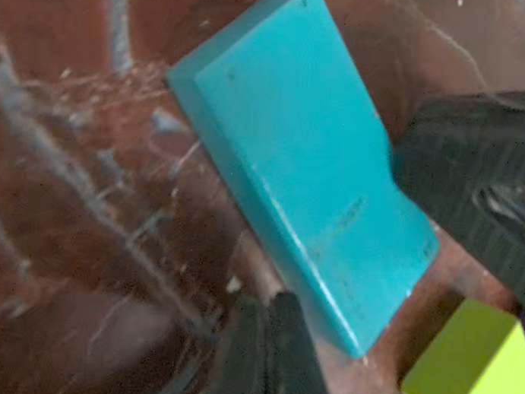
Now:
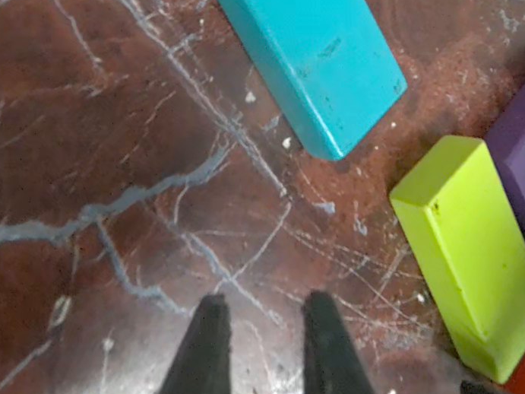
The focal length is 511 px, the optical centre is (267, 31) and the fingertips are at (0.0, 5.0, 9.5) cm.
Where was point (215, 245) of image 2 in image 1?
out of view
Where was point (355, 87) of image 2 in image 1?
[378, 262]
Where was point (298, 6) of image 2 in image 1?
[310, 165]
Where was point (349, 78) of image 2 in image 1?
[372, 251]
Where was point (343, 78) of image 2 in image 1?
[365, 252]
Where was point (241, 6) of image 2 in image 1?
[239, 172]
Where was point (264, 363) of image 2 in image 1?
out of view
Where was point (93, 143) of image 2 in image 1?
[13, 382]
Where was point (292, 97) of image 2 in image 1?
[302, 286]
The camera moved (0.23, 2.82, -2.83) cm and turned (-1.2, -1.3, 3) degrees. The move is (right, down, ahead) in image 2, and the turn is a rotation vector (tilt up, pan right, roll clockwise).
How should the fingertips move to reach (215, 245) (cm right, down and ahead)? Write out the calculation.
Match in image 1: out of view, so can't triangulate
Depth by eye ≈ 12.1 cm
Right of the camera ≈ -1.2 cm
Down from the camera ≈ 4.7 cm
From the fingertips = (right, down, depth) − fingertips = (-1.2, 4.7, 12.1) − (0.0, 5.0, 9.5) = (-1.2, -0.3, 2.6) cm
Between the fingers? no
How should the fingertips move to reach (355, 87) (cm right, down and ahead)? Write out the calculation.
Match in image 1: (378, 262)
Lens distortion: small
Corrected for the turn = (378, 262) rotated by (1.2, 1.3, -3) degrees = (401, 244)
Shift in y = 244 − 87 = 157 px
Pixels from centre = 244 − 31 = 213 px
Depth = (focal length × move down − pixels from centre × move ahead) / shift = (511 × 2.82 − 213 × (-2.83)) / 157 = (1441.02 − (-602.79)) / 157 = 2043.81 / 157 = 13.0 cm
Right of the camera = (x − centre x) × depth / focal length = (355 − 267) × 13.0 / 511 = 2.2 cm
Down from the camera = (y − centre y) × depth / focal length = (87 − 31) × 13.0 / 511 = 1.4 cm
From the fingertips = (right, down, depth) − fingertips = (2.2, 1.4, 13.0) − (0.0, 5.0, 9.5) = (2.2, -3.6, 3.5) cm
Between the fingers? no
